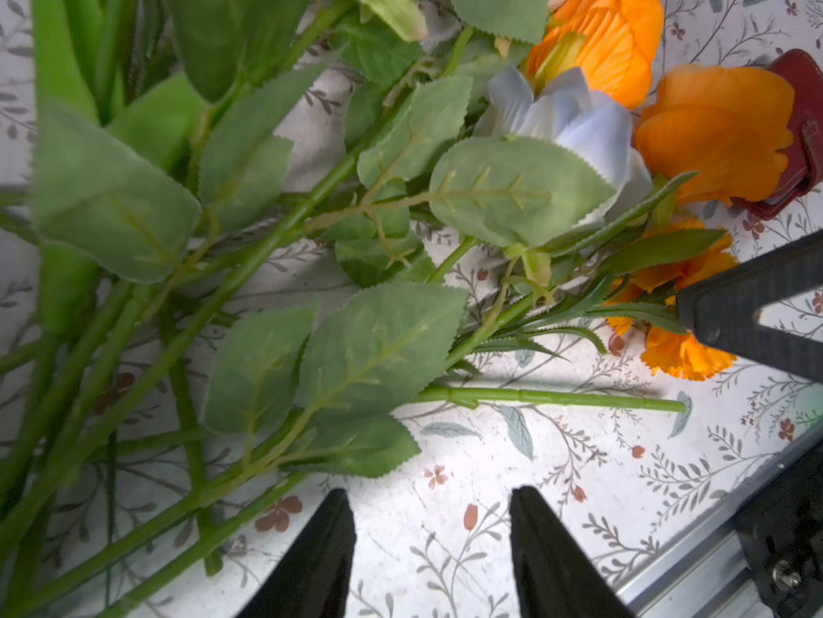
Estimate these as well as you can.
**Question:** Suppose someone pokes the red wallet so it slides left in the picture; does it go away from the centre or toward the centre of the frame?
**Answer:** toward the centre

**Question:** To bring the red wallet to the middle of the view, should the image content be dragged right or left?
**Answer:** left

